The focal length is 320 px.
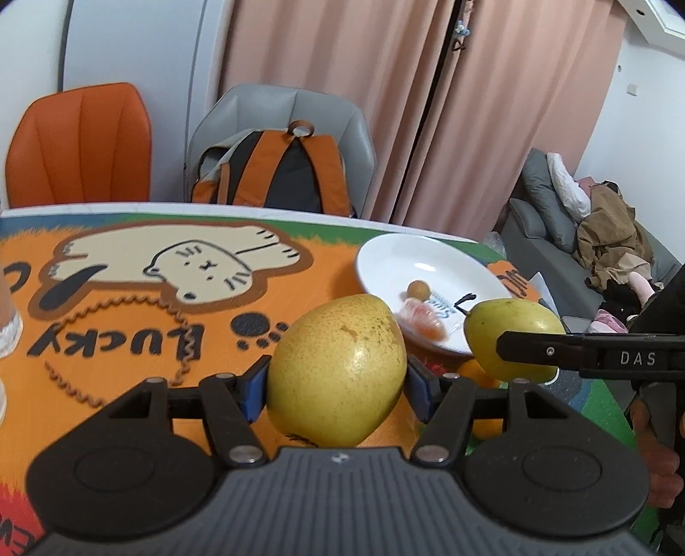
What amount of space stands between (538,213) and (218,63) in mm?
2025

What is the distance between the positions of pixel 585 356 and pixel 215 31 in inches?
42.52

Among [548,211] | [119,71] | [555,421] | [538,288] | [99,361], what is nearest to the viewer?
[555,421]

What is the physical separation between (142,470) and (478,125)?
1.889m

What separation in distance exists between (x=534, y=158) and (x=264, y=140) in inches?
76.38

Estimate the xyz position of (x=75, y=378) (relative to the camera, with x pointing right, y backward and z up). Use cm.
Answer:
(-21.5, -18.5, -7.6)

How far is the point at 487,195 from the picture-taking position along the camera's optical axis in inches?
72.06

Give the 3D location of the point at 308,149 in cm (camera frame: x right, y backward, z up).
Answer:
(-7.1, -70.3, 31.9)

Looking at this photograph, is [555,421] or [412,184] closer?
[555,421]

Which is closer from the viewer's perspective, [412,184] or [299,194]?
[299,194]

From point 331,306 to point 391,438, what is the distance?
0.147 m

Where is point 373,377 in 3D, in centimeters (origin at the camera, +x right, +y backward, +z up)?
(1.3, -11.4, -3.4)

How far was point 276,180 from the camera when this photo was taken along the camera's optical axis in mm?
661

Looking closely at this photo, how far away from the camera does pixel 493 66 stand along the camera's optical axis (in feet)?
4.088

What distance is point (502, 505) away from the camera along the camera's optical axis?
0.134ft

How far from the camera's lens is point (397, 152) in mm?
1521

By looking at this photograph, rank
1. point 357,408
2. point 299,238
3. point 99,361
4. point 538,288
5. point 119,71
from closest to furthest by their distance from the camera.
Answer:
point 357,408, point 99,361, point 299,238, point 119,71, point 538,288

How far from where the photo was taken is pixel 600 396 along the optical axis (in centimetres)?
30.8

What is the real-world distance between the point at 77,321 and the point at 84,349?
39 millimetres

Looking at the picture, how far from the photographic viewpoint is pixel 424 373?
0.119m

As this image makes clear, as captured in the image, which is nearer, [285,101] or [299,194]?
[299,194]

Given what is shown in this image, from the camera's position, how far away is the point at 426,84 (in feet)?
4.194

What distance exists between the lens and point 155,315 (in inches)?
10.36
